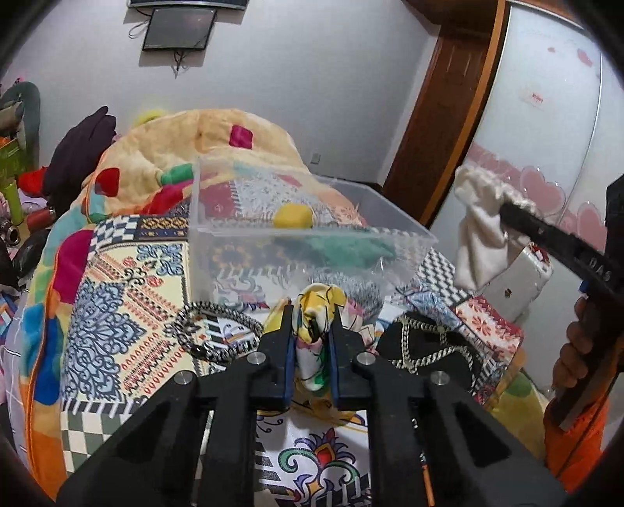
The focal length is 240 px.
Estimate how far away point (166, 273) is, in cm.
18.9
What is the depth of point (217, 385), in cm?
6.5
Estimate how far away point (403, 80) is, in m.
1.69
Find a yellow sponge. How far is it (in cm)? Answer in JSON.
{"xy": [293, 215], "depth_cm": 27.9}
